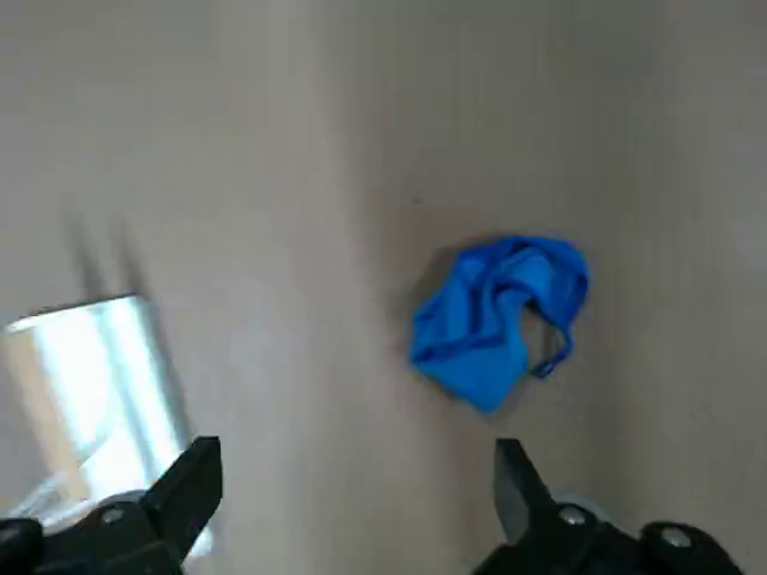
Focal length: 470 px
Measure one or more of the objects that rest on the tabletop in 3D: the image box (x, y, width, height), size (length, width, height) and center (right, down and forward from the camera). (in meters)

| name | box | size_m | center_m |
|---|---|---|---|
| blue cloth | [411, 236, 177, 177] | [0.148, 0.121, 0.043] | [0.101, 0.025, 0.378] |

